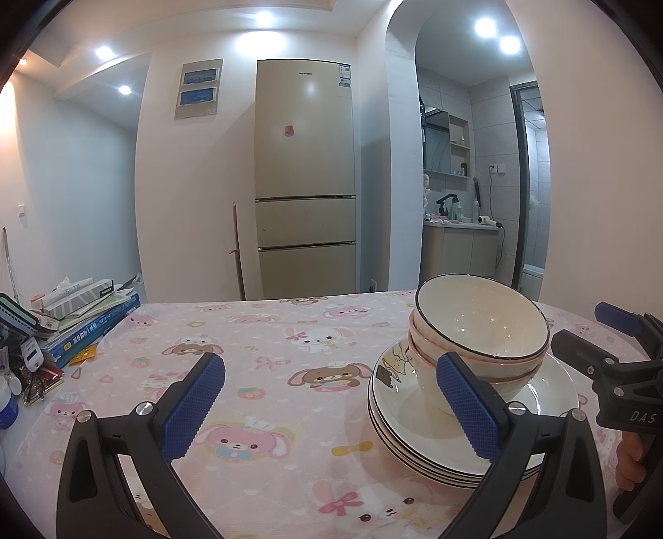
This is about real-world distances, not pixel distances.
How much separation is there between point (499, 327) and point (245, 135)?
180.5 centimetres

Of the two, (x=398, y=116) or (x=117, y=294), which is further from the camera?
(x=398, y=116)

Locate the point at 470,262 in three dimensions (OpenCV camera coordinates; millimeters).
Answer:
(1077, -132, 1774)

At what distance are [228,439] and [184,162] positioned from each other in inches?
70.95

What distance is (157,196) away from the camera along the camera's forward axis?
1411mm

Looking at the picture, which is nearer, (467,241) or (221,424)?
(221,424)

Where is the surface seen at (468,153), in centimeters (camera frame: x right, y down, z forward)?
(131.9, -121.7, 198.9)

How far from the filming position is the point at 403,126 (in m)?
1.341

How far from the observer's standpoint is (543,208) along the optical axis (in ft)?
7.918

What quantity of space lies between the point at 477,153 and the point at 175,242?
9.059 feet

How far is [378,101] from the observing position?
4.518 feet

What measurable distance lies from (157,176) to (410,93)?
71.33 inches

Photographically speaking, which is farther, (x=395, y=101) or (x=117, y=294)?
(x=395, y=101)

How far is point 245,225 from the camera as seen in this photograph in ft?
4.873

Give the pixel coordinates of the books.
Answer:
(95, 328)

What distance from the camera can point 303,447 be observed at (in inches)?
7.28

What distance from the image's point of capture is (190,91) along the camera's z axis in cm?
125.2

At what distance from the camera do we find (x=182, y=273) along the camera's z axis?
1.597 m
